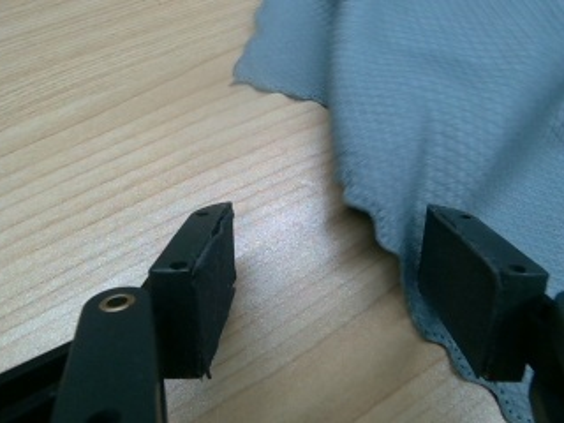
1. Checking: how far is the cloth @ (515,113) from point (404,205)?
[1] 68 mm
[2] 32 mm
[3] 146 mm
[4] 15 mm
[1]
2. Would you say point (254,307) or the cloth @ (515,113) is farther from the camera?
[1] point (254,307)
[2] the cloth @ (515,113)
[2]
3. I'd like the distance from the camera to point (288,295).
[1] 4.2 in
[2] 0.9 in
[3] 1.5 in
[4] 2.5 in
[1]
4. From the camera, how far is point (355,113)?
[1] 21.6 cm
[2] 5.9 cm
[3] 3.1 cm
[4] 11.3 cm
[4]
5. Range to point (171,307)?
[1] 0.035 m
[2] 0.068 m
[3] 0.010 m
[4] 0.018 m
[2]
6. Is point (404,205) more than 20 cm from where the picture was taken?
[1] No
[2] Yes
[1]
